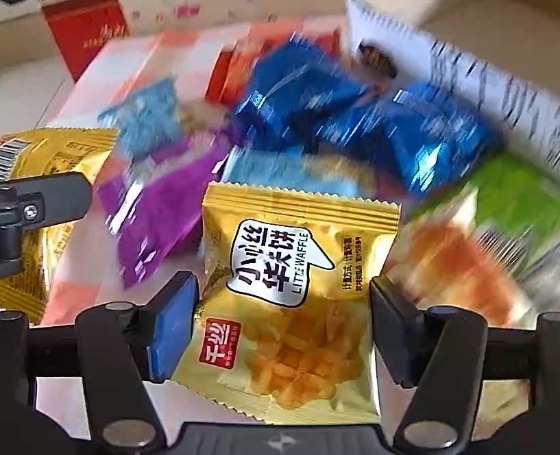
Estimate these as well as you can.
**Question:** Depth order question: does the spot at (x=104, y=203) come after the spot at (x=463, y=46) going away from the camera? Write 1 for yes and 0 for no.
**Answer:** 0

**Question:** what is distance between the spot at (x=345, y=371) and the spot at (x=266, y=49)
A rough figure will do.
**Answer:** 32 centimeters

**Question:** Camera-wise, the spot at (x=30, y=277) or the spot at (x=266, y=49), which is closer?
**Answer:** The spot at (x=30, y=277)

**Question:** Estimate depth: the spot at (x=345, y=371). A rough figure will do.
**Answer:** 13 centimeters

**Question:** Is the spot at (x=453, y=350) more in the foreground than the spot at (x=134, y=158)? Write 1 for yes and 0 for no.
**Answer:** 1

